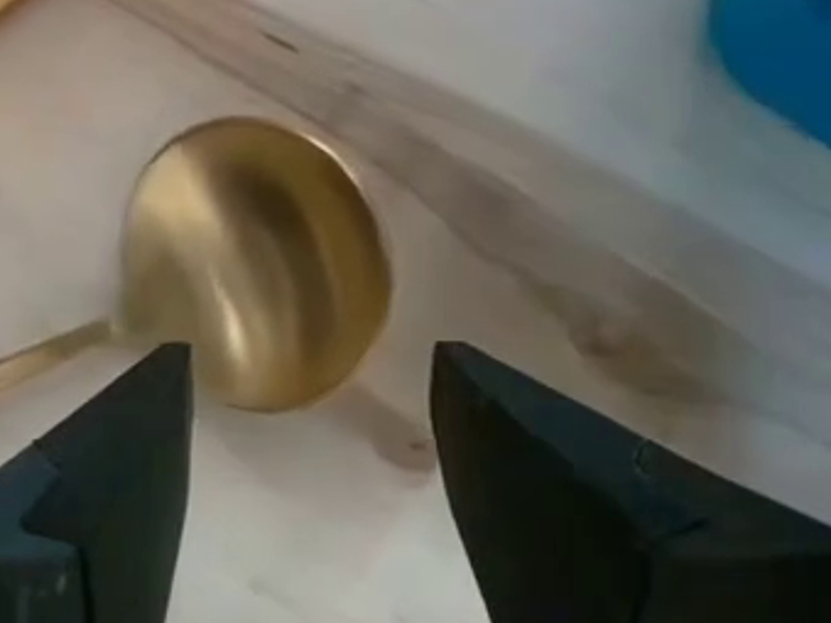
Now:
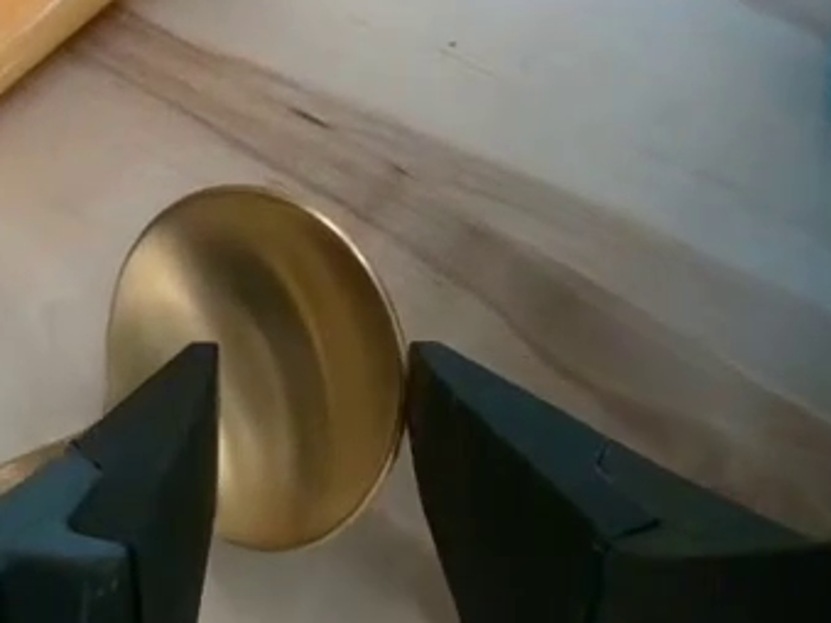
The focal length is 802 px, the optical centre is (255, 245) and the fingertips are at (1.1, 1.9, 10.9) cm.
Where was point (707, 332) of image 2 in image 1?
[598, 226]
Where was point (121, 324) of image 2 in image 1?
[138, 225]
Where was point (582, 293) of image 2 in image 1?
[507, 197]
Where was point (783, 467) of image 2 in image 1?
[645, 325]
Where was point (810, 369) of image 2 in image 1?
[675, 256]
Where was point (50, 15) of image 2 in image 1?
out of view
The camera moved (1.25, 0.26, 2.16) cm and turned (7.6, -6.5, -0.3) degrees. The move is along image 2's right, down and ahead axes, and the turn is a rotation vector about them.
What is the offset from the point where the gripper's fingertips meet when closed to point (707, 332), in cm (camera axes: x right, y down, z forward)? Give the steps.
In image 1: (598, 226)
Lens distortion: small
Corrected for the turn = (598, 226) rotated by (-7.6, 6.5, 0.3) degrees = (714, 337)
Disparity in x = 714 - 707 = 7 px, too small to triangulate
Estimated depth ~ 10.5 cm
Right of the camera = (x - centre x) * depth / focal length = (707 - 255) * 10.5 / 802 = 5.9 cm
Down from the camera = (y - centre y) * depth / focal length = (332 - 245) * 10.5 / 802 = 1.1 cm
Offset = (right, down, depth) - fingertips = (5.9, 1.1, 10.5) - (1.1, 1.9, 10.9) = (4.8, -0.8, -0.4) cm
Between the fingers? maybe
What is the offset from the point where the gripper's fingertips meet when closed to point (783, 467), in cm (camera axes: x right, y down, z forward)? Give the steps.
In image 1: (645, 325)
Lens distortion: small
Corrected for the turn = (645, 325) rotated by (-7.6, 6.5, 0.3) degrees = (775, 446)
Disparity in y = 446 - 467 = -21 px
Pixels from centre = 446 - 245 = 201 px
Depth = (focal length * move down - pixels from centre * move ahead) / disparity = (802 * 0.26 - 201 * 2.16) / (-21) = (208.52 - 434.16) / (-21) = -225.64 / (-21) = 10.7 cm
Right of the camera = (x - centre x) * depth / focal length = (783 - 255) * 10.7 / 802 = 7.0 cm
Down from the camera = (y - centre y) * depth / focal length = (467 - 245) * 10.7 / 802 = 3.0 cm
Offset = (right, down, depth) - fingertips = (7.0, 3.0, 10.7) - (1.1, 1.9, 10.9) = (5.9, 1.1, -0.2) cm
Between the fingers? no
